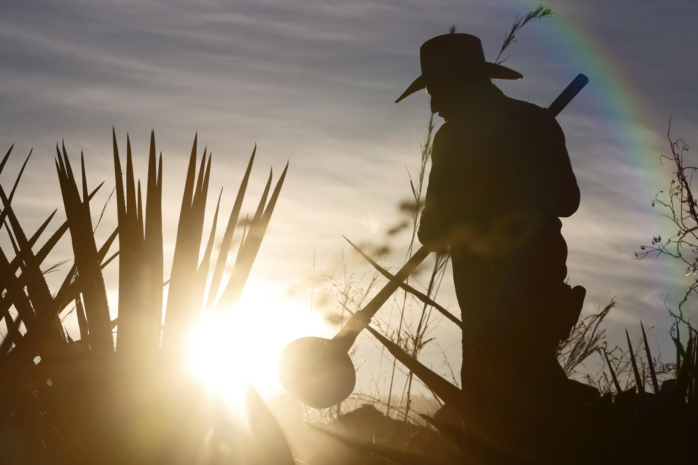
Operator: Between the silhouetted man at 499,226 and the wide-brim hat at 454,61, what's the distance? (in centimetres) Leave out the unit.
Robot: 60.3
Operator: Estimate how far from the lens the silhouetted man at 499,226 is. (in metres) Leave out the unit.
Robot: 2.753
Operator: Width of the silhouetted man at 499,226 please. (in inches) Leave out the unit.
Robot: 19.8
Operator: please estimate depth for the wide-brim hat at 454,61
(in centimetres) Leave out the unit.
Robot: 292.9
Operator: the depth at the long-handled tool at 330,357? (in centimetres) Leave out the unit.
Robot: 237.6
